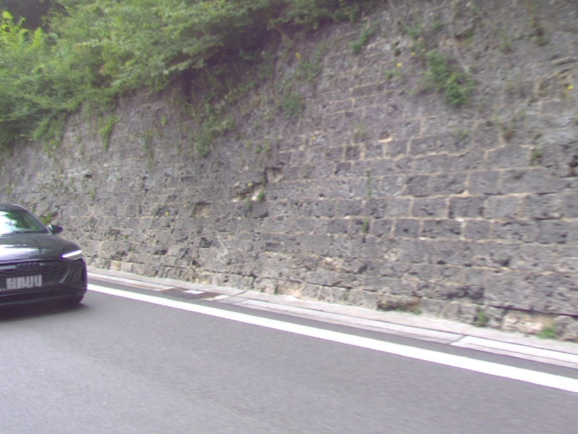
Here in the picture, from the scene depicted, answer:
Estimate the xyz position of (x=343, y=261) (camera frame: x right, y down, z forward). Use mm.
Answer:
(809, 627, 8050)

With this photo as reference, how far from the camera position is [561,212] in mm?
5682

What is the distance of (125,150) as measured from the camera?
14.7 meters

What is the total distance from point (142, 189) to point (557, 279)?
1016 centimetres

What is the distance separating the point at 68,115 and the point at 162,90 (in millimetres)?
7173

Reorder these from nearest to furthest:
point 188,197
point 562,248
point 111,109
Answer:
point 562,248 → point 188,197 → point 111,109

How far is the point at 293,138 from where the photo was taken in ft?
31.4

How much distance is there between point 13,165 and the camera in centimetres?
2174

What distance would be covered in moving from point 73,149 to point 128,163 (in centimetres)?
390

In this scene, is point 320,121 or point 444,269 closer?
point 444,269

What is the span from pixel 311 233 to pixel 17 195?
15042mm

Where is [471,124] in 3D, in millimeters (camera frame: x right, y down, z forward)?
(2349, -1153, 6835)

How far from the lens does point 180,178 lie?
40.0ft

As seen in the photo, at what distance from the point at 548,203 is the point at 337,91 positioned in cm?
423

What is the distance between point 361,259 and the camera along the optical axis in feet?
25.4

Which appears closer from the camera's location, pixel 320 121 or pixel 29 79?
pixel 320 121

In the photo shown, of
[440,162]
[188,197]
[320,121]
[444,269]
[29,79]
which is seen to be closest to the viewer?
[444,269]

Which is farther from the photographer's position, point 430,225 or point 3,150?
point 3,150

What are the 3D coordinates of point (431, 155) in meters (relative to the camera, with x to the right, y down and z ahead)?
(1.92, -0.80, 7.21)

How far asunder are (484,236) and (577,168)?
1296mm

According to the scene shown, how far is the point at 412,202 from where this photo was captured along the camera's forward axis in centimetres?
726

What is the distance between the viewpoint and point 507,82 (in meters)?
6.55

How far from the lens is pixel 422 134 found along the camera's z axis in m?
7.41
